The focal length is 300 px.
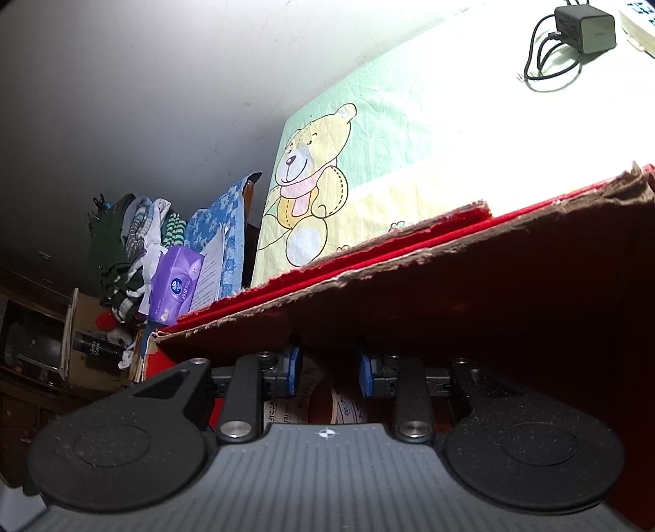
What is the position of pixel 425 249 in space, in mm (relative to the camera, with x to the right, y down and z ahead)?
(27, -5, 82)

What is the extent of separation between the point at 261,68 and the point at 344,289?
50.0 cm

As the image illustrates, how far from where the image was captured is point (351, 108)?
390 millimetres

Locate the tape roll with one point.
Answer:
(345,409)

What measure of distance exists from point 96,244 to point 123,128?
0.284 m

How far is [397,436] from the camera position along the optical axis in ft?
0.180

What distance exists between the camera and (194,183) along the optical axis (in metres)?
0.704

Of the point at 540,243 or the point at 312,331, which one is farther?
the point at 312,331

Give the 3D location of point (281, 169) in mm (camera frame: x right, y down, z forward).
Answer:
(-74, -150, 456)

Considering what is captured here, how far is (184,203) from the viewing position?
2.542 ft

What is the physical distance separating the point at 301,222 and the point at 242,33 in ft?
1.117

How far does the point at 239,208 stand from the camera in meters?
0.537

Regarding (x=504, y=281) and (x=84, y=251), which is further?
(x=84, y=251)

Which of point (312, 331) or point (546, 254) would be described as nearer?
point (546, 254)

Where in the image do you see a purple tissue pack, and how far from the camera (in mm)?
[174, 287], 520 mm

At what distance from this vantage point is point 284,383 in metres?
0.090

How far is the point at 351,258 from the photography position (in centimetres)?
10.0

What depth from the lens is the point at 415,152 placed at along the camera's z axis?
10.98 inches

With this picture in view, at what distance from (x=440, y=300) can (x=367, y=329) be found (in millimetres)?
38
